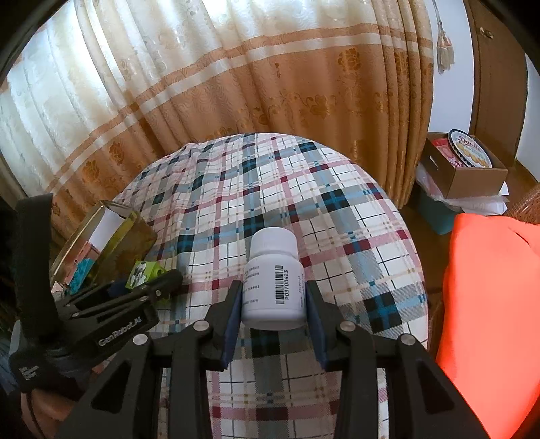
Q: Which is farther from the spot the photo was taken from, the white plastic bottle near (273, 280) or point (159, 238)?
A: point (159, 238)
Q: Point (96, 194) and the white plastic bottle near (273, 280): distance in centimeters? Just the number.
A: 84.9
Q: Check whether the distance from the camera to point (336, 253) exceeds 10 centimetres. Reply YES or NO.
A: YES
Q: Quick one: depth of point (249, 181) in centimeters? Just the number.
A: 24.9
